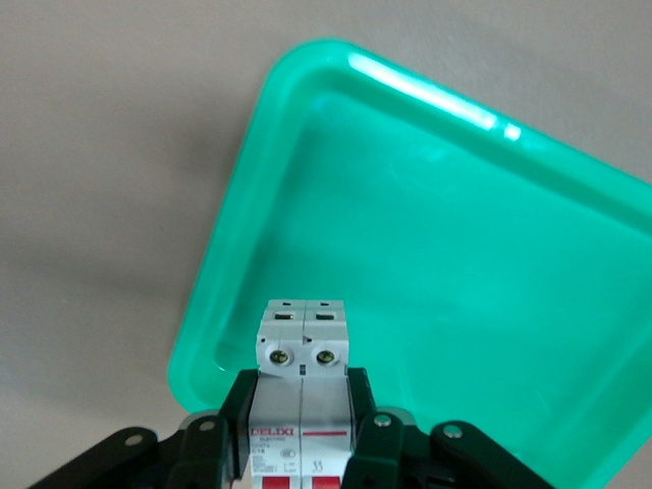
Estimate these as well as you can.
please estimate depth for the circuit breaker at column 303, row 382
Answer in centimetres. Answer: Close to 14.8 centimetres.
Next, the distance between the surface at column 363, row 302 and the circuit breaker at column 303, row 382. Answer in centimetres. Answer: Around 13.1 centimetres, point to point.
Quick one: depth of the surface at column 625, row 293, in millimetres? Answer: Its depth is about 267 millimetres.
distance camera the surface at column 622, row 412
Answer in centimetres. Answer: It's 27.4 centimetres away.
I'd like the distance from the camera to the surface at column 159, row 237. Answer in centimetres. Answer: That's 26.4 centimetres.
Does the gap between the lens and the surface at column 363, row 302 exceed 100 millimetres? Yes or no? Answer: Yes
